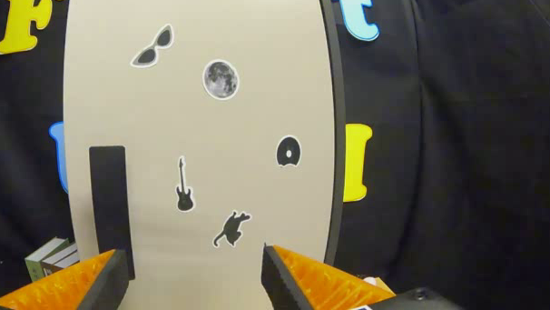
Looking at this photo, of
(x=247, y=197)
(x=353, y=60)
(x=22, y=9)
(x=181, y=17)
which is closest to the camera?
(x=181, y=17)

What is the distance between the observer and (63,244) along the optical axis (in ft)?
1.78

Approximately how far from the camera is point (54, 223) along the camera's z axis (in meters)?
0.64

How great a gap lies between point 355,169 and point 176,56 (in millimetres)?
834

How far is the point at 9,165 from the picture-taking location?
56.7cm

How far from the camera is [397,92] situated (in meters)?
0.99

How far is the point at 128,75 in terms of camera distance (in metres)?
0.24

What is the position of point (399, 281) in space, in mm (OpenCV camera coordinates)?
(578, 610, 1069)

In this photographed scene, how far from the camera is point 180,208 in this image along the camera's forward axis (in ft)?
0.97

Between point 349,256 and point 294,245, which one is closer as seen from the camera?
point 294,245

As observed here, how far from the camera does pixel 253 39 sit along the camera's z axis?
0.33 meters

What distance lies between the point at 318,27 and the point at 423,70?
31.66 inches

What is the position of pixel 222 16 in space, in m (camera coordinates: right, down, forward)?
(-0.052, -0.180, 0.298)

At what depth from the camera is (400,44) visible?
0.97 meters

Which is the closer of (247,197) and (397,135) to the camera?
(247,197)

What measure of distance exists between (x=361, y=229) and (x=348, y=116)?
0.47m

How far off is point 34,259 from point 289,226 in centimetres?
51.8

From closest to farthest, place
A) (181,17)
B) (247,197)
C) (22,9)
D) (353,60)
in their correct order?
(181,17), (247,197), (22,9), (353,60)

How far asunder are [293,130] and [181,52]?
6.94 inches

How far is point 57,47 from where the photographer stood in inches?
23.26

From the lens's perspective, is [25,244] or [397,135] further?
[397,135]

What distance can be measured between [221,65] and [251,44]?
5.4cm

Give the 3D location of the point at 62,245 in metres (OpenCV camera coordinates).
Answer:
(-0.482, 0.273, 0.533)
